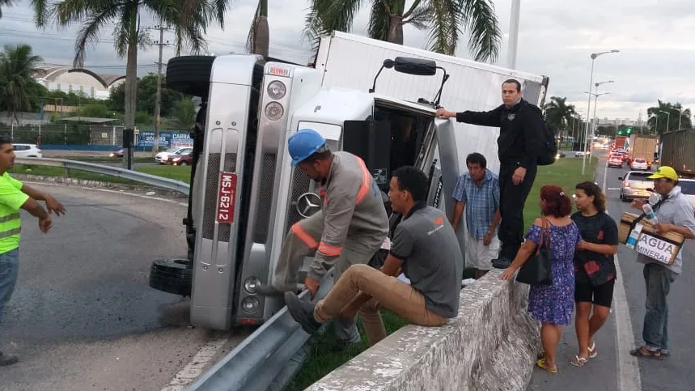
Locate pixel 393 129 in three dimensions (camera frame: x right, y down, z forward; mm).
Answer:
(509, -732, 8253)

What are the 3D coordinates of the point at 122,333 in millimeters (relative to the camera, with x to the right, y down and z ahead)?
(-2148, 1313, 7294)

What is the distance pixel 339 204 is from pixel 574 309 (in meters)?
2.90

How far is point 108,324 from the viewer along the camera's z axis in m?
7.59

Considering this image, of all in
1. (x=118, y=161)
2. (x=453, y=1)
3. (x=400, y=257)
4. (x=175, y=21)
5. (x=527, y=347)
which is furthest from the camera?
(x=118, y=161)

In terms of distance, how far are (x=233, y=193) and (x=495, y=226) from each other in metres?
3.32

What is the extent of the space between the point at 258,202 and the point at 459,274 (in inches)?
92.8

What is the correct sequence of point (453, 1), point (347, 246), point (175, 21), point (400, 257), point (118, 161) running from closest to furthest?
point (400, 257), point (347, 246), point (453, 1), point (175, 21), point (118, 161)

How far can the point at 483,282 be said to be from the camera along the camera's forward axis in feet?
21.2

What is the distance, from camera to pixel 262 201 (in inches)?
259

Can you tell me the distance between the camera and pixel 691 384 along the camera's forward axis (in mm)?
6437

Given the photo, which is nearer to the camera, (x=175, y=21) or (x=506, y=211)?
(x=506, y=211)

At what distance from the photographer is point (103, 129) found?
5911cm

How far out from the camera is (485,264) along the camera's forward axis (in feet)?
28.4

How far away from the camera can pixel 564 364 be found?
694cm

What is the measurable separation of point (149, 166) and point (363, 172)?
33.4m

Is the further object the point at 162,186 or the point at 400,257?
the point at 162,186

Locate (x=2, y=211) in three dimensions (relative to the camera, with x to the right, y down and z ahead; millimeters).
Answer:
(-2733, 126, 6048)

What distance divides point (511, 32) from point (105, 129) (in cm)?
4875

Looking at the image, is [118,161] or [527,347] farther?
[118,161]

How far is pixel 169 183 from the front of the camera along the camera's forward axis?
1780 cm

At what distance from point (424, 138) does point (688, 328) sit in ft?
12.2

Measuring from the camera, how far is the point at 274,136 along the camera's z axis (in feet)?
21.2
